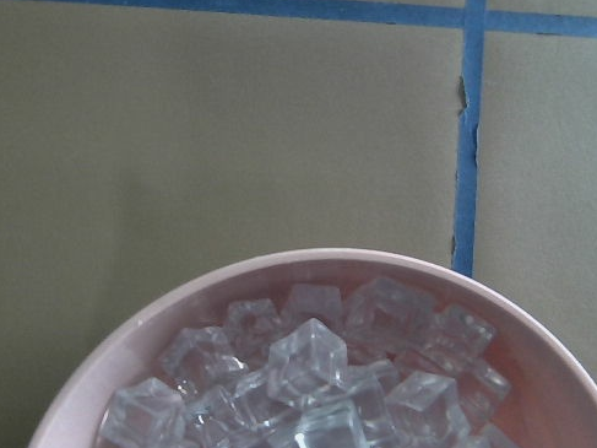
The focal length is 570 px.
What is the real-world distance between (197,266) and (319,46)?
0.399ft

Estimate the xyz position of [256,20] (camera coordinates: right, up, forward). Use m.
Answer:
(-0.020, 0.098, 0.275)

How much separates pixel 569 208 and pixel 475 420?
12.3 centimetres

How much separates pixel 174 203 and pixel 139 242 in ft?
0.08

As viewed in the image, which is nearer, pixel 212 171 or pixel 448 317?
pixel 448 317

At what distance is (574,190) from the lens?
0.924 feet

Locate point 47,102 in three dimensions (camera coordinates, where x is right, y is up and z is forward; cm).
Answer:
(-11.9, 5.8, 26.9)

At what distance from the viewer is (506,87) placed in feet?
0.92

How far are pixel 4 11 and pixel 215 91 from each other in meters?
0.11

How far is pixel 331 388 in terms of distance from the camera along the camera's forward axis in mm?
200

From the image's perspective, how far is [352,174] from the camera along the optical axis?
27.6 centimetres

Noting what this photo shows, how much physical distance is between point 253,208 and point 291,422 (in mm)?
106

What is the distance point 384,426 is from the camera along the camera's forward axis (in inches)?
8.21

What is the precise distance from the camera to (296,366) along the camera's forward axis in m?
0.20

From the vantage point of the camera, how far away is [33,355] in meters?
0.27

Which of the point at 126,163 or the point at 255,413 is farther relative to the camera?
the point at 126,163

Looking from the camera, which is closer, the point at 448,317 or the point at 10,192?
the point at 448,317

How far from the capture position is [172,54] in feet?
0.90

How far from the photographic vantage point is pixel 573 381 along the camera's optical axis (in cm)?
17.8

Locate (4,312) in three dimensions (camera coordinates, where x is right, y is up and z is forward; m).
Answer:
(-0.139, -0.042, 0.265)

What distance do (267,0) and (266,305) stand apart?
148 mm
